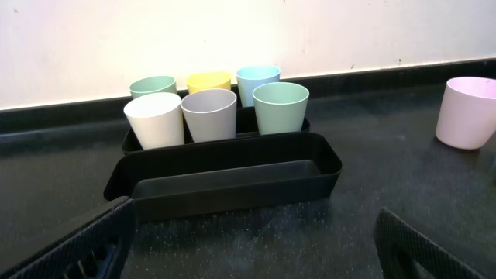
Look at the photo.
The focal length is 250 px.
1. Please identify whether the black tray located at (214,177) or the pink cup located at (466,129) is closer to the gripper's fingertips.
the black tray
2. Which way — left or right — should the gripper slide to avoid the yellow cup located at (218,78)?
right
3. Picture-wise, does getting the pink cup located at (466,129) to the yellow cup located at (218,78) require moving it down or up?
up
